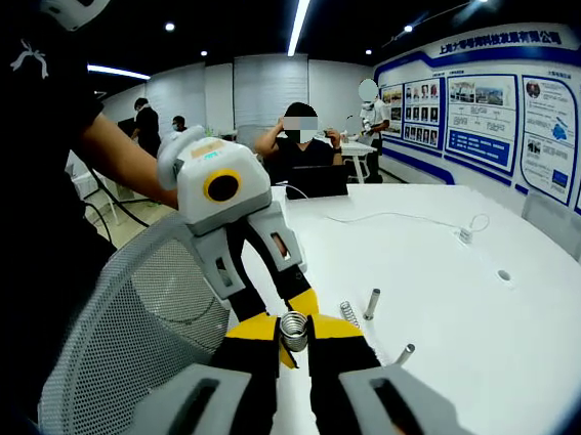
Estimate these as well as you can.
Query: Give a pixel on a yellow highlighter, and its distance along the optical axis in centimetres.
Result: not in the image
